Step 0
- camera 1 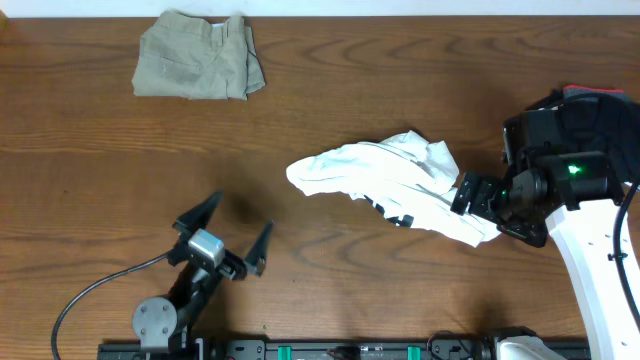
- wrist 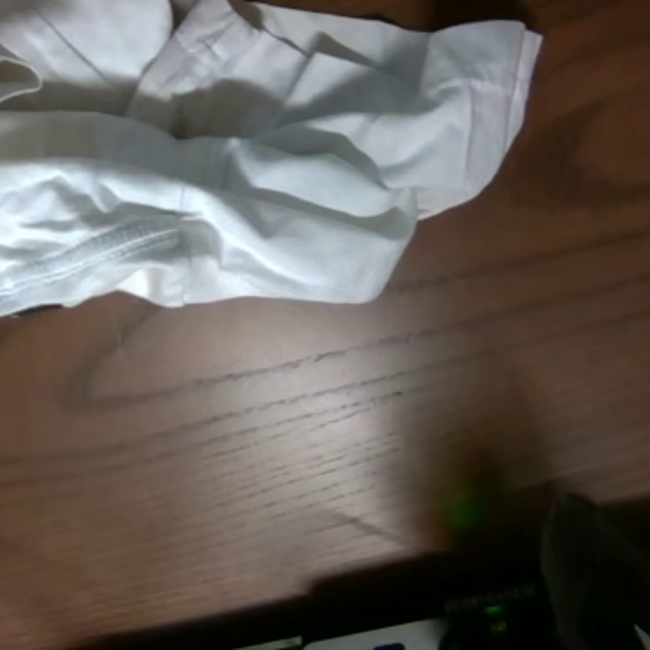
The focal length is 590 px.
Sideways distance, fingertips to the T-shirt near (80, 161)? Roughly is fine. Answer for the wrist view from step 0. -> 57 mm to the left
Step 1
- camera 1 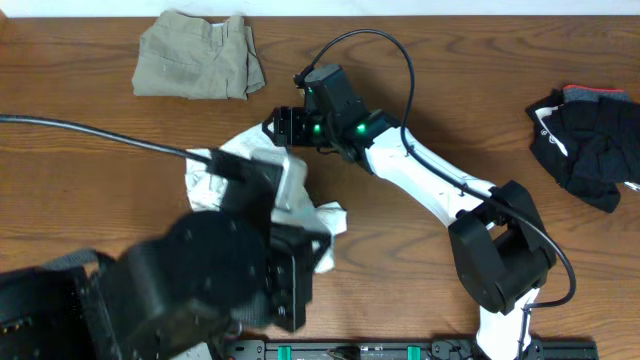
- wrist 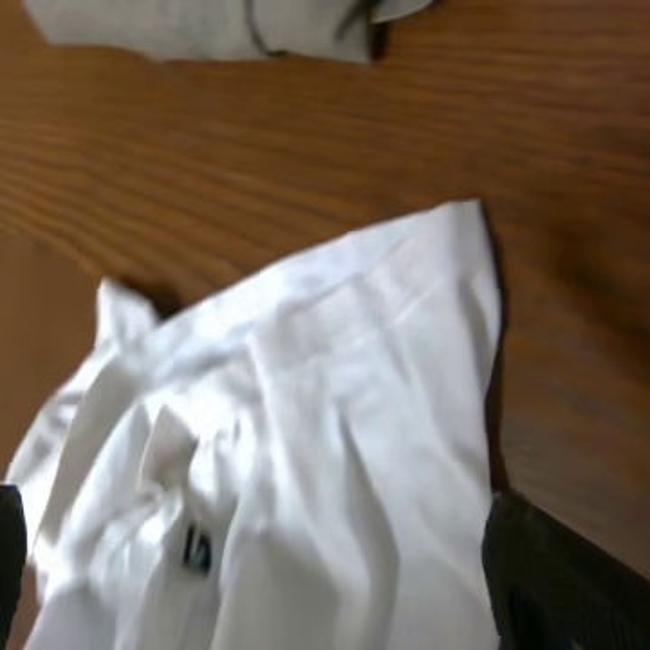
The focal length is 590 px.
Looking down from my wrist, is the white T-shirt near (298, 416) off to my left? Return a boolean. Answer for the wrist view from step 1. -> False
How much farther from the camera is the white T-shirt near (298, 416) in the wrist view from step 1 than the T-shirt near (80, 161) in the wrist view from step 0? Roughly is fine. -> 40 mm
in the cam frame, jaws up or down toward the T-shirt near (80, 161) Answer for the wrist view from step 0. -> Up
